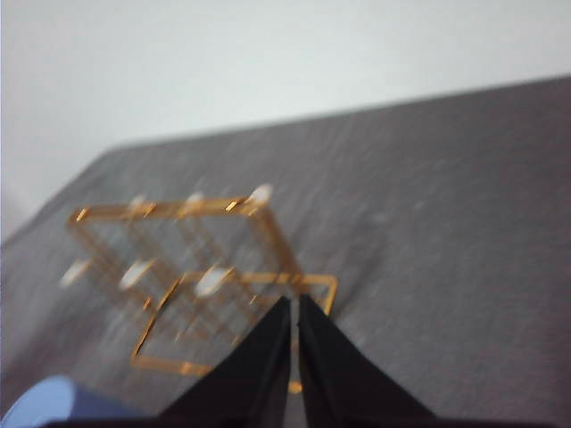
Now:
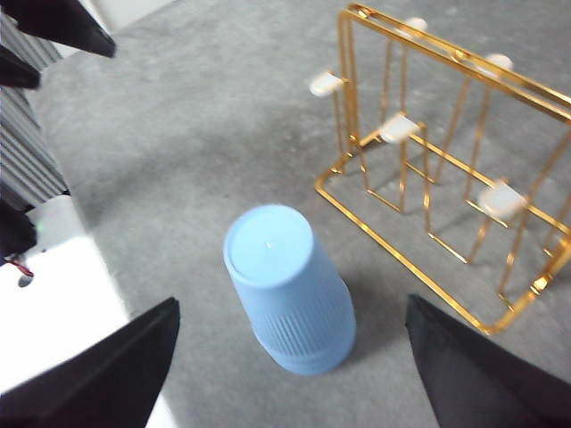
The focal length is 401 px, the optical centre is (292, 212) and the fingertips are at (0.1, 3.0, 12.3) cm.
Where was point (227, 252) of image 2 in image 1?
out of view
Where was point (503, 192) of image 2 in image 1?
[213, 274]
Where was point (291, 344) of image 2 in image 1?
out of view
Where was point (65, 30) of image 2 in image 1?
out of view
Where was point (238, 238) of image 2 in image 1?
out of view
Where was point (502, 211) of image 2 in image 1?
[214, 286]
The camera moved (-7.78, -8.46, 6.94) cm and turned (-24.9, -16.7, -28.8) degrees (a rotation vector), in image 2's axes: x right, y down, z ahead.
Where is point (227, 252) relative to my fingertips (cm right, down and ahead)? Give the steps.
Match in image 1: out of view, so can't triangulate
Depth by eye ≈ 25.1 cm
Right of the camera = (x - centre x) × depth / focal length = (227 - 292) × 25.1 / 401 = -4.1 cm
Down from the camera = (y - centre y) × depth / focal length = (252 - 212) × 25.1 / 401 = 2.5 cm
Offset = (right, down, depth) - fingertips = (-4.1, 2.5, 25.1) - (0.1, 3.0, 12.3) = (-4.2, -0.5, 12.8) cm
Between the fingers? no
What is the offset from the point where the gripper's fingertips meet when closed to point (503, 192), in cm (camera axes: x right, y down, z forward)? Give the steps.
Match in image 1: (213, 274)
Lens distortion: small
Without the rotation = (213, 274) rotated by (24.9, 16.7, 28.8) degrees = (351, 85)
Disparity in x = 351 - 503 = -152 px
Pixels from centre = 351 - 292 = 59 px
Depth = (focal length × move right - pixels from centre × move ahead) / disparity = (401 × (-7.78) - 59 × 6.94) / (-152) = (-3119.78 - 409.46) / (-152) = -3529.24 / (-152) = 23.2 cm
Right of the camera = (x - centre x) × depth / focal length = (503 - 292) × 23.2 / 401 = 12.2 cm
Down from the camera = (y - centre y) × depth / focal length = (192 - 212) × 23.2 / 401 = -1.2 cm
Offset = (right, down, depth) - fingertips = (12.2, -1.2, 23.2) - (0.1, 3.0, 12.3) = (12.1, -4.2, 10.9) cm
Between the fingers? no
